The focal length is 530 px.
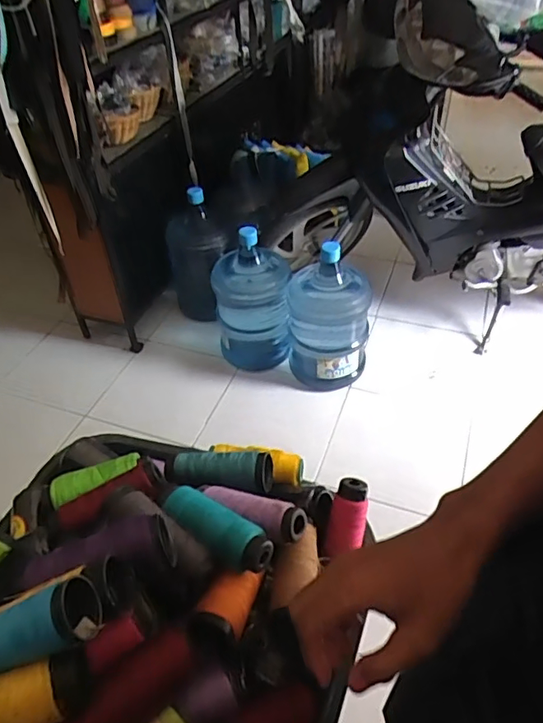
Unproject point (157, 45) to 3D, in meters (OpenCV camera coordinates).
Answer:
(-0.340, -0.942, 1.570)

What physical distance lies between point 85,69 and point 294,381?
1073mm

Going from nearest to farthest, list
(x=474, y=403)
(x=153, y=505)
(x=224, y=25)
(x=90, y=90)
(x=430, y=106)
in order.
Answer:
(x=153, y=505), (x=90, y=90), (x=430, y=106), (x=474, y=403), (x=224, y=25)

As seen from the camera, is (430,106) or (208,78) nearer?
(430,106)

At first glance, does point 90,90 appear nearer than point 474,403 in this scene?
Yes

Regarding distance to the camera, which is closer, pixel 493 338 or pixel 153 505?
pixel 153 505

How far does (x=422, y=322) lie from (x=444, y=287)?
185mm

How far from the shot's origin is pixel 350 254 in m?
2.152

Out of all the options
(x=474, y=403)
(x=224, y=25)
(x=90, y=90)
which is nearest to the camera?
(x=90, y=90)

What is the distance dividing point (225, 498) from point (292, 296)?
122.2cm

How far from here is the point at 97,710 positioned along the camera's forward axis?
13.62 inches

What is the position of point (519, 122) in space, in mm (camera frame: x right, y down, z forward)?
(992, -954, 2099)

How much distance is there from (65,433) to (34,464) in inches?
5.24

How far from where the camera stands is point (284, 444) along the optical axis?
1.696m

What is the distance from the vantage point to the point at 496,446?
5.936 feet

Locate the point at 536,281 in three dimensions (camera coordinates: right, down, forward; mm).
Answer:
(901, -272, 1788)

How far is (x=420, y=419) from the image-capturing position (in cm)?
174.4

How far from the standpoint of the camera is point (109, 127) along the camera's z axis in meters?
1.458

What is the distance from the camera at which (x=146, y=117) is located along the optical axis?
170.4cm

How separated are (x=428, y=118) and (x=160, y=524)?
1.482m

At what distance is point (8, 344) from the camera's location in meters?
1.892

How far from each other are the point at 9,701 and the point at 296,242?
5.693 ft

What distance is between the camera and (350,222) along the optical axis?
1.809 metres
